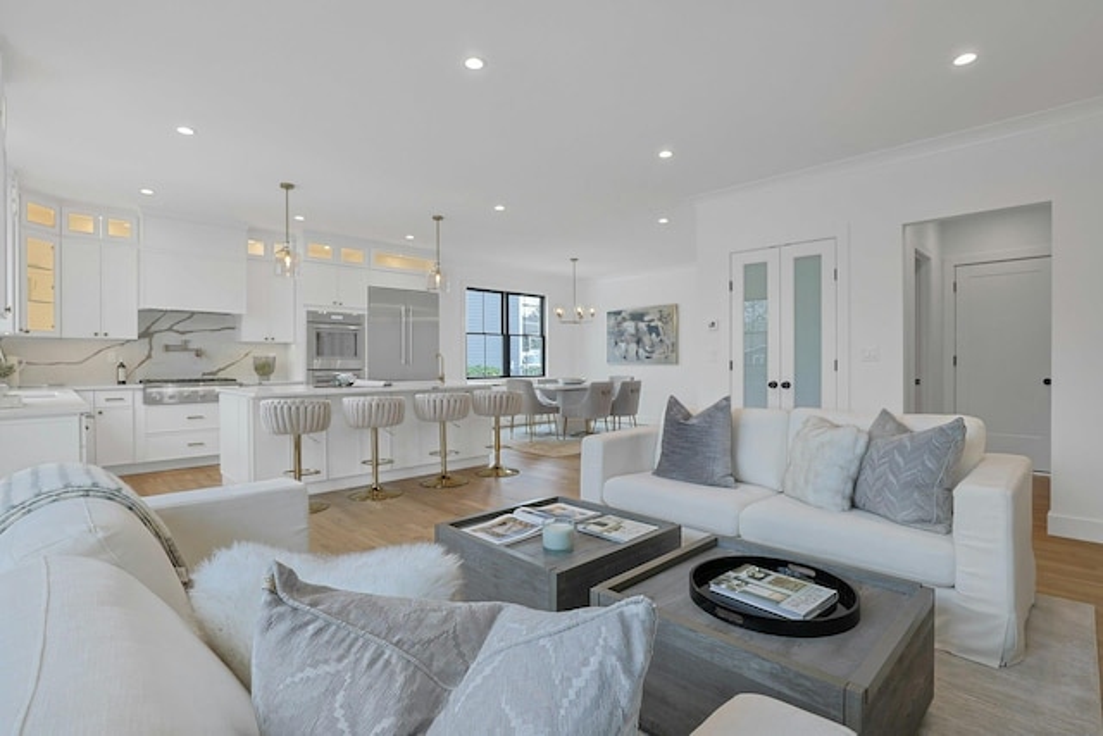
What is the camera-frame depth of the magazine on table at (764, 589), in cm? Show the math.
Edges: (713, 579), (830, 611)
Real size across the view ≈ 35.8 cm
Size in the image = √((830 − 713)² + (611 − 579)²) = 121 px
Focal length ≈ 540 px
Depth = focal length × real size / size in the image = 540 × 35.8 / 121 = 159.8 cm
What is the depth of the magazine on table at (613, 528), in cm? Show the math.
Edges: (577, 525), (658, 527)
Real size across the view ≈ 33.8 cm
Size in the image = √((658 − 577)² + (527 − 525)²) = 81 px
Depth = focal length × real size / size in the image = 540 × 33.8 / 81 = 225.3 cm
